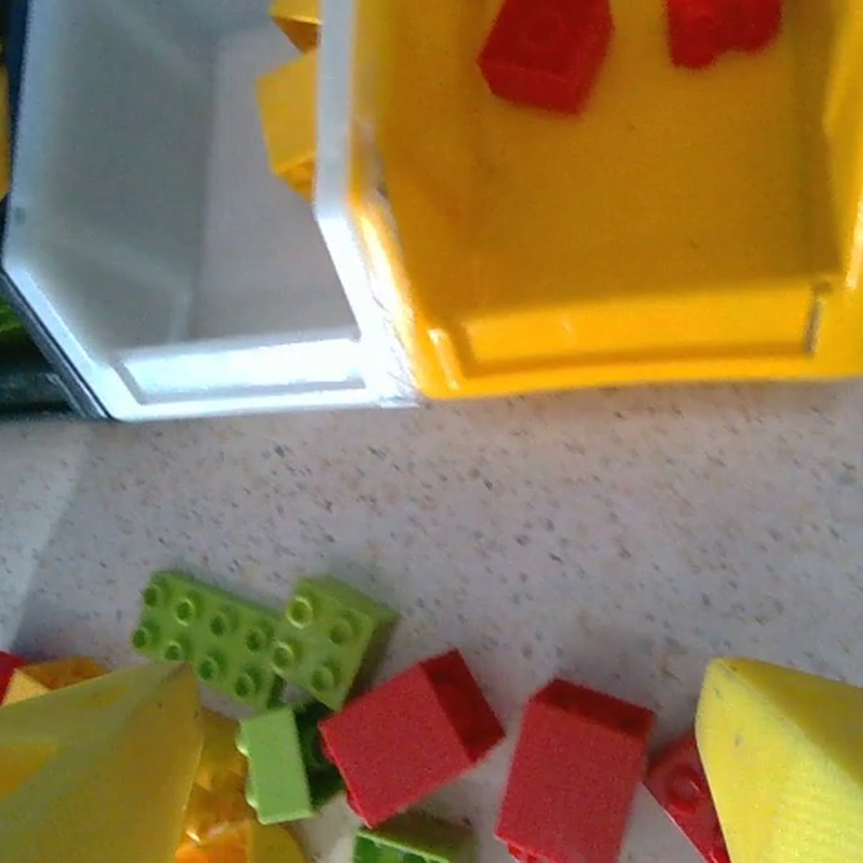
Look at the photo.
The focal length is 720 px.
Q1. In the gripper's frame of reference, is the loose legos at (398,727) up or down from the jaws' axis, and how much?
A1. It's 9.2 centimeters down in the gripper's frame.

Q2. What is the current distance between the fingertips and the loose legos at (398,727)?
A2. 12.0 centimeters, roughly.

